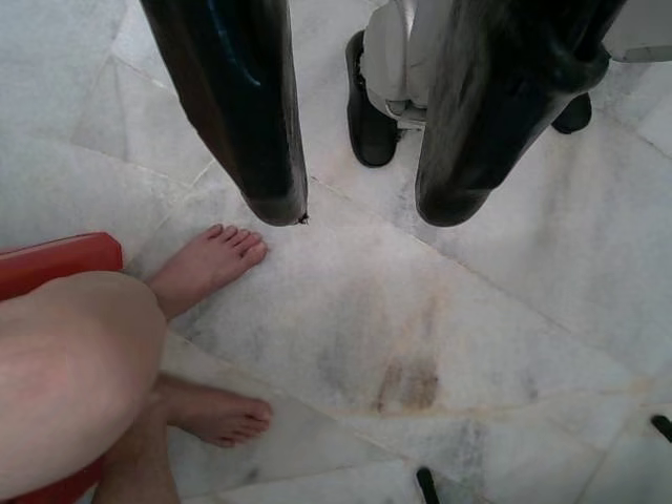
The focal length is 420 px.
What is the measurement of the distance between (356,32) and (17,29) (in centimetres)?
49.5

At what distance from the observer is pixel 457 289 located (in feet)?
2.197

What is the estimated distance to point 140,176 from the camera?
631 mm

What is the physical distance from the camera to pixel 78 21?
608 millimetres

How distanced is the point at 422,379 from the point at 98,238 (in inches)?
21.46

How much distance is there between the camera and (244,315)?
2.147 feet

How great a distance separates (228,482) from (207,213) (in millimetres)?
436

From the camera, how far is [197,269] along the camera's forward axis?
0.600m

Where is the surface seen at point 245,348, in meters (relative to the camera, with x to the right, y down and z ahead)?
(-0.142, 0.144, 0.659)

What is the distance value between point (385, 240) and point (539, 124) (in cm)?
59.0

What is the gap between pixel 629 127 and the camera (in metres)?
0.654

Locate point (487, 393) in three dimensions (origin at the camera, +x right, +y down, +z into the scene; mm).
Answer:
(253, 227, 689)

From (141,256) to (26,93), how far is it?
290 millimetres

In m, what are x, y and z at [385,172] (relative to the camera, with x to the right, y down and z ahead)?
(0.078, -0.130, 0.645)

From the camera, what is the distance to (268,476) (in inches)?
26.69

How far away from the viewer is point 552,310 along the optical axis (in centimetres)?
68.2

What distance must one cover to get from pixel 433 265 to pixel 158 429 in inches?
17.87

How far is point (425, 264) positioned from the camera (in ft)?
2.174
